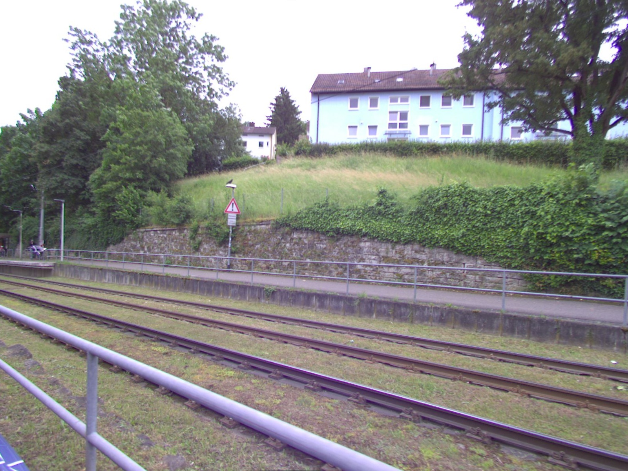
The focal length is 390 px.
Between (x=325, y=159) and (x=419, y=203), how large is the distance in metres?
18.2

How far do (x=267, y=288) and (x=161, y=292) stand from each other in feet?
21.7

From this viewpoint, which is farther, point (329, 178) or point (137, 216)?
point (137, 216)

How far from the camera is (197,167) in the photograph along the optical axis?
42466mm

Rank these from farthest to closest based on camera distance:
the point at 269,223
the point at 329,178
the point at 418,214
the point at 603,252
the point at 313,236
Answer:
the point at 329,178
the point at 269,223
the point at 313,236
the point at 418,214
the point at 603,252

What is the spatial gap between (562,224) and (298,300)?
23.7 feet

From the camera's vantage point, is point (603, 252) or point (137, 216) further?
point (137, 216)

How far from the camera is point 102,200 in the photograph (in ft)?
85.7

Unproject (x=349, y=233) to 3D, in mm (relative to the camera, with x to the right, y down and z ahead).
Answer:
(1302, -60, 14414)

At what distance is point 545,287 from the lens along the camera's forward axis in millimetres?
10393

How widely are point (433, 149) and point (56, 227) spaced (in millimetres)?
31886

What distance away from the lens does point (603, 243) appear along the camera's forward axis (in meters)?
9.49

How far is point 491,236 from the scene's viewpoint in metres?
11.3

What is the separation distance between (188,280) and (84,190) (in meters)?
22.8

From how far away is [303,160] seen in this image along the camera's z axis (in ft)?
111

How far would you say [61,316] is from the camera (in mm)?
11867

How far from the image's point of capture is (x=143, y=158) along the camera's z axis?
85.2 ft

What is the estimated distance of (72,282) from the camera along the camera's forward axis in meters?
22.9

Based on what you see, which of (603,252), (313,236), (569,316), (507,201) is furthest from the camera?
(313,236)

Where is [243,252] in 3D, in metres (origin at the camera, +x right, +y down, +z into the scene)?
(-3.28, 0.77, 17.95)

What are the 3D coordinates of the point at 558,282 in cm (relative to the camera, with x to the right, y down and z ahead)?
(609, 115, 1011)

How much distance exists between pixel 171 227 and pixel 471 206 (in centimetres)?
1680

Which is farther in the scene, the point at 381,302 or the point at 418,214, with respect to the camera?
the point at 418,214
